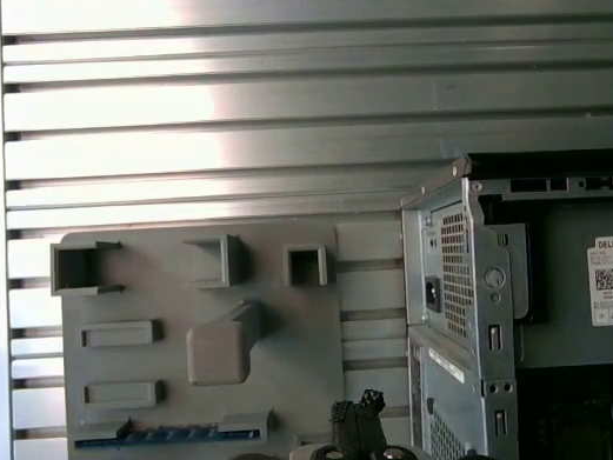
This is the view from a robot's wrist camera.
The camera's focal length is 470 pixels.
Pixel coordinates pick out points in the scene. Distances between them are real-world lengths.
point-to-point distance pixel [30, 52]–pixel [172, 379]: 0.292 m
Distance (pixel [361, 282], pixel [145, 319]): 0.173 m
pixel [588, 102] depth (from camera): 0.381 m
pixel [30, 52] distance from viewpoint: 0.393 m
